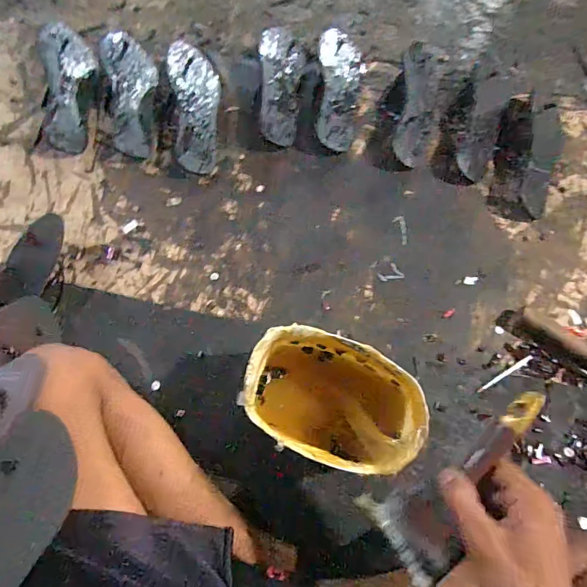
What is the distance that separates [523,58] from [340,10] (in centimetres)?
35.5

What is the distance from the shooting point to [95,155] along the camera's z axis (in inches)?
27.46

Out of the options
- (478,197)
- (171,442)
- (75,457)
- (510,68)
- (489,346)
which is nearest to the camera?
(75,457)

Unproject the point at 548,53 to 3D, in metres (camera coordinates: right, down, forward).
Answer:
(0.467, -0.441, 0.749)

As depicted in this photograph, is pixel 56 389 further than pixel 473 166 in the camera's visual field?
No

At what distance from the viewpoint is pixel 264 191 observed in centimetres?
68.4

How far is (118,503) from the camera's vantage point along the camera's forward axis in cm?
43.5

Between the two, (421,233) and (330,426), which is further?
(421,233)

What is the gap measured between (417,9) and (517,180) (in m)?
0.422

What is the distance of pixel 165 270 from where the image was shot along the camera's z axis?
2.103 ft

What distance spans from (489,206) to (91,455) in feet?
2.152

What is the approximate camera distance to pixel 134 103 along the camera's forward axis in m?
0.694

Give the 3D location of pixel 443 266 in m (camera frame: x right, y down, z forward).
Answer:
(0.231, -0.042, 0.630)

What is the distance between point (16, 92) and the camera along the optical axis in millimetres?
729

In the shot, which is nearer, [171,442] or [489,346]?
[171,442]

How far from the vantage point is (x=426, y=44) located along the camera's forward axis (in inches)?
30.41

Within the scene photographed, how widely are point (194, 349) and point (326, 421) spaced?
8.66 inches

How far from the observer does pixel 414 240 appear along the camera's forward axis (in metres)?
0.644

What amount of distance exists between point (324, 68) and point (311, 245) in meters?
0.318

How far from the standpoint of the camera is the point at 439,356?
0.591m

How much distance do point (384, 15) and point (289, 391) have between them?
0.748 metres

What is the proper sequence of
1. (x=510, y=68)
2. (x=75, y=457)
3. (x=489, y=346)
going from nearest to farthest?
(x=75, y=457) < (x=489, y=346) < (x=510, y=68)

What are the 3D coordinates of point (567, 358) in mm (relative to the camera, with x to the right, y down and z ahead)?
(386, 91, 577)
